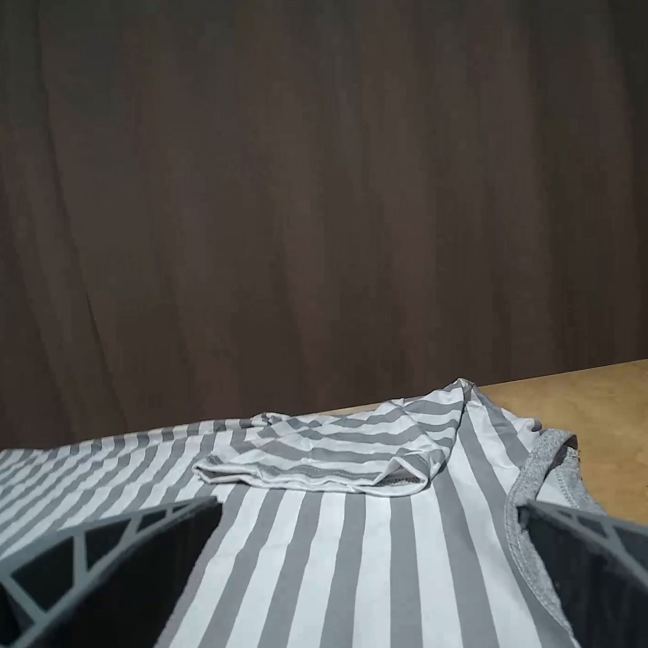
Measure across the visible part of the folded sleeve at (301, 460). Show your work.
Physical span ~ 21.4 cm
Opposite edges: (202, 478), (455, 434)
Span in pixels = sqrt((455 - 202)**2 + (478 - 434)**2) = 257 px
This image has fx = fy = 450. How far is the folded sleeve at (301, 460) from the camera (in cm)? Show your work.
Distance = focal length * physical span / span in pixels = 450 * 21.4 / 257 = 37.5 cm
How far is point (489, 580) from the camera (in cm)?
21.0
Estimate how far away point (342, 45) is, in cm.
82.9
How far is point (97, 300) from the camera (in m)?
0.986
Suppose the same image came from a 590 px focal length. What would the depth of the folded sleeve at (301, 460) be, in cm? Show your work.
Distance = focal length * physical span / span in pixels = 590 * 21.4 / 257 = 49.1 cm
